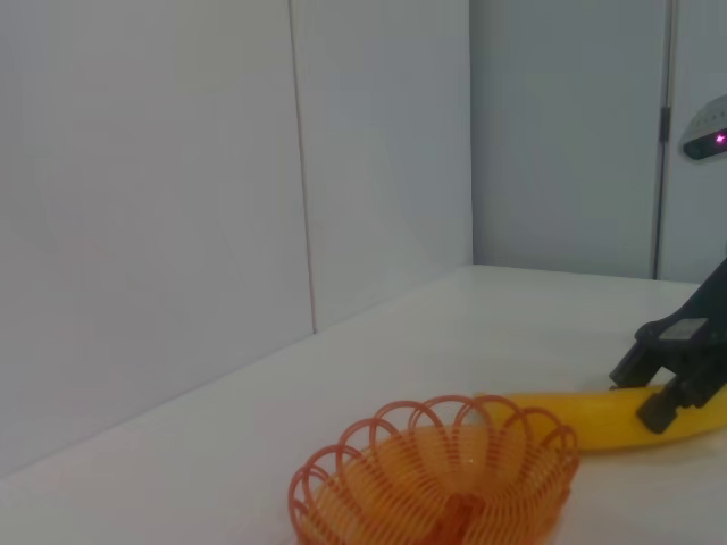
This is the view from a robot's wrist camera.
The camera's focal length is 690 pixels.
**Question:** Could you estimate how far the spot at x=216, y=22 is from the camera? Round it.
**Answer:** 0.57 meters

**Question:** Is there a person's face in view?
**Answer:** No, there isn't.

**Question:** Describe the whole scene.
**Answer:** An orange basket with a looped rim sits on a white surface, with a long yellow object that looks like a banana behind it. Dark gripper fingers reach in from the right over the yellow object. Plain pale panels stand behind and to the left.

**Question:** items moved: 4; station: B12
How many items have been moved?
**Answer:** 4 items have been moved.

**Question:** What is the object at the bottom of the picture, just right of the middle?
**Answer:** It is an orange basket with a looped rim.

